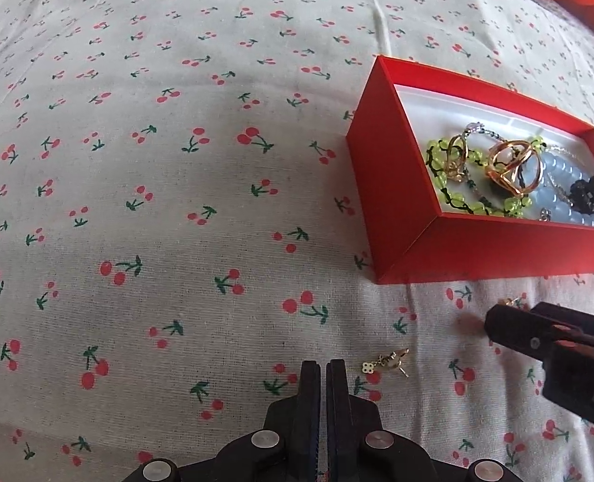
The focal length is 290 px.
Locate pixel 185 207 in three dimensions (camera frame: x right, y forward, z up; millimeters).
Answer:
(-51, 152, 16)

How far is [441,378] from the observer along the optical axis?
132 mm

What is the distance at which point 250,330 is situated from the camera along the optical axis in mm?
133

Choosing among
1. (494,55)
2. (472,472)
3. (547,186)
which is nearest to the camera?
(472,472)

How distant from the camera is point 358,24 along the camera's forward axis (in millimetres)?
253

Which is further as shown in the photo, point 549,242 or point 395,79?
point 395,79

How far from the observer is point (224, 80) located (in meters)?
0.195

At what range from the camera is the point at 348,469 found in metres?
0.065

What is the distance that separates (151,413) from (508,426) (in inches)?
6.21

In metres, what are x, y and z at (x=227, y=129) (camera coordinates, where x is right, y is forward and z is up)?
(-0.037, 0.174, 0.060)

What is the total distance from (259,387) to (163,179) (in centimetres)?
10.5

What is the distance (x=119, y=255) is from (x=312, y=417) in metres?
0.107

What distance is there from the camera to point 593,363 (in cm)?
6.4

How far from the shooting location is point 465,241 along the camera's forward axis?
0.395 ft

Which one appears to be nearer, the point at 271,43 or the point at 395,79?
the point at 395,79

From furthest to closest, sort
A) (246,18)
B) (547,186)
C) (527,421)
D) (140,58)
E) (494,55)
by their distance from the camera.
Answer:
(494,55) → (246,18) → (140,58) → (547,186) → (527,421)

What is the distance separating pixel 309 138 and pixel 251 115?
3.5 centimetres

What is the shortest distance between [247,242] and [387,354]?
7.6cm

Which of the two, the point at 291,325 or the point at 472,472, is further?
the point at 291,325

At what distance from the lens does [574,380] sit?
0.069 m

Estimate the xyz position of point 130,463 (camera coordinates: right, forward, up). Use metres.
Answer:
(-0.066, 0.099, -0.082)

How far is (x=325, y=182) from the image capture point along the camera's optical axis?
17.0cm
